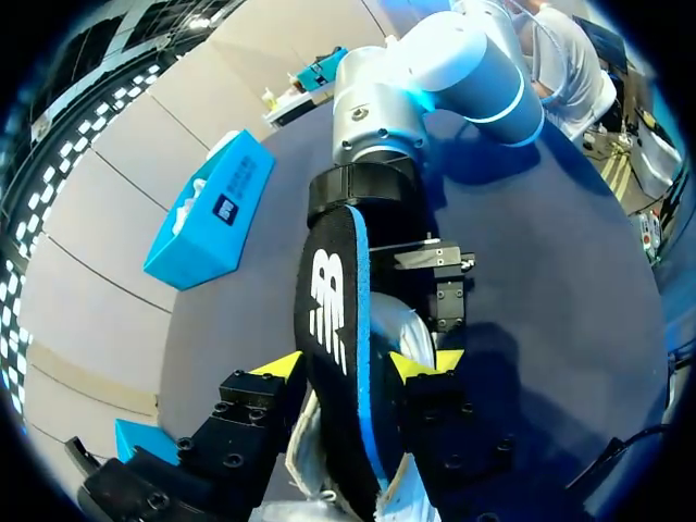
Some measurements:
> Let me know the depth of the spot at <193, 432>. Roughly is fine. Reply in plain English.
Approximately 28 centimetres.
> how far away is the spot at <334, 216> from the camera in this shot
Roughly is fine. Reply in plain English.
I'd say 12 centimetres.
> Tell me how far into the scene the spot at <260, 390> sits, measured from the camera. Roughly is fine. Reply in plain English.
Roughly 8 centimetres from the viewpoint.
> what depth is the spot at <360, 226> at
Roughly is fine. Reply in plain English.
That's 10 centimetres.
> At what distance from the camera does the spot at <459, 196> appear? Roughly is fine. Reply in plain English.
That's 25 centimetres.
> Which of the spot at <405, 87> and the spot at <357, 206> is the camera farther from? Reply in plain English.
The spot at <405, 87> is further.
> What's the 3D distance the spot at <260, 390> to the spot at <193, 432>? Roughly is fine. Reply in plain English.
Best guess: 43 centimetres.
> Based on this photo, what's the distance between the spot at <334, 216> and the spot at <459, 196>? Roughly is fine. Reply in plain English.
roughly 21 centimetres
